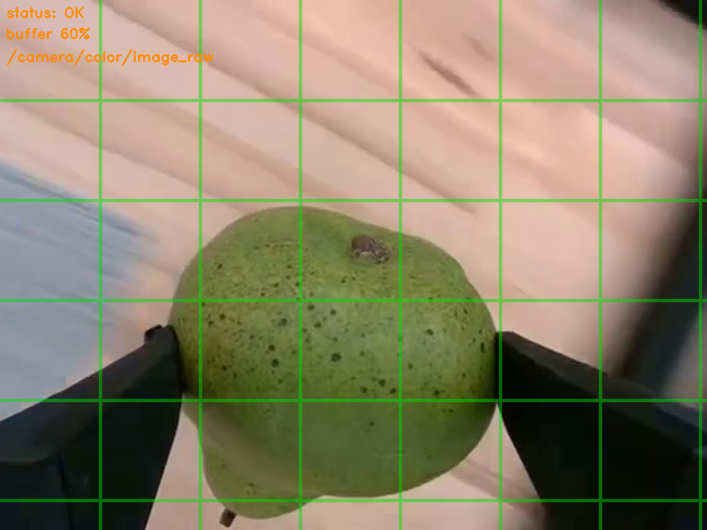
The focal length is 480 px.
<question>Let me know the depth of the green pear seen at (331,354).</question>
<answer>87 mm</answer>
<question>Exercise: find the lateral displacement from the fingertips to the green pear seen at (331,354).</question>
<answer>left 4 mm</answer>
